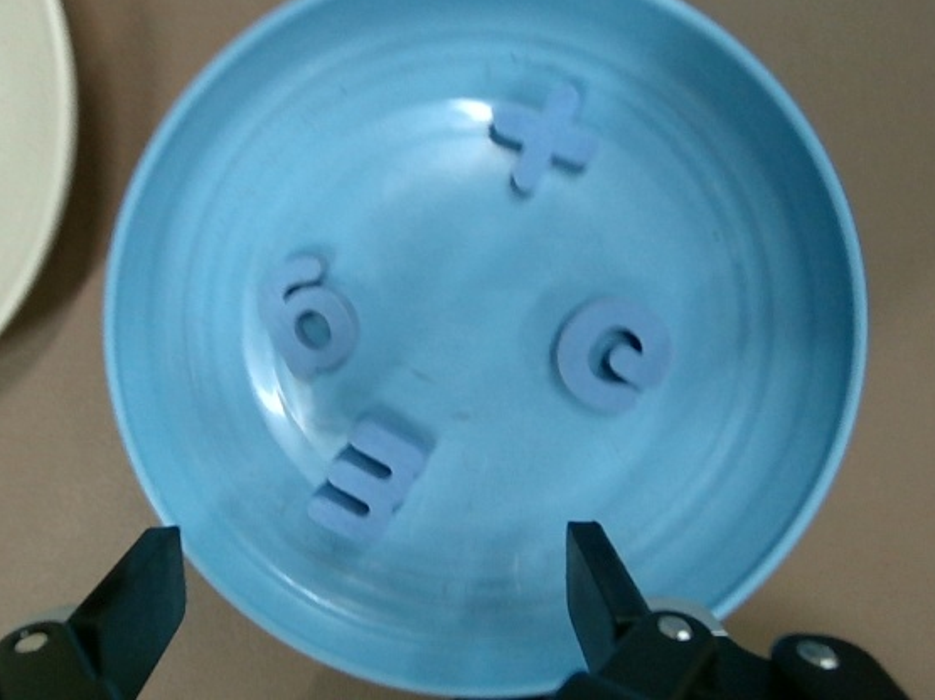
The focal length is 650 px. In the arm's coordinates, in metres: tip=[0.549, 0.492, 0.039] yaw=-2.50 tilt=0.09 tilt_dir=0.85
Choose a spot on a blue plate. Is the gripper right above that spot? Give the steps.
Blue plate: at (334, 143)
Where the gripper would land: (392, 476)
Gap right in the picture ≈ -0.015 m
Gap up in the picture ≈ 0.100 m
Picture right, in the arm's axes = (cos(yaw), sin(yaw)) = (cos(-2.50), sin(-2.50)) = (-0.801, -0.598)
Picture up, in the arm's axes = (-sin(yaw), cos(yaw)) = (0.598, -0.801)
Move = gap right × picture right + gap up × picture up = -0.015 × (-0.801, -0.598) + 0.100 × (0.598, -0.801) = (0.072, -0.071) m
Goal = tip + move = (0.549, 0.492) + (0.072, -0.071) = (0.621, 0.421) m
Distance to move = √(0.072² + (-0.071)²) = 0.101 m
Lined up (within 0.02 m)? 0.101 ≥ 0.02, so no
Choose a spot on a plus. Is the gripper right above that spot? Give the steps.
Plus: at (546, 137)
Where the gripper would land: (392, 476)
Gap right in the picture ≈ 0.045 m
Gap up in the picture ≈ 0.101 m
Picture right, in the arm's axes = (cos(yaw), sin(yaw)) = (cos(-2.50), sin(-2.50)) = (-0.801, -0.598)
Picture up, in the arm's axes = (-sin(yaw), cos(yaw)) = (0.598, -0.801)
Move = gap right × picture right + gap up × picture up = 0.045 × (-0.801, -0.598) + 0.101 × (0.598, -0.801) = (0.024, -0.108) m
Goal = tip + move = (0.549, 0.492) + (0.024, -0.108) = (0.573, 0.384) m
Distance to move = √(0.024² + (-0.108)²) = 0.111 m
Lined up (within 0.02 m)? 0.111 ≥ 0.02, so no
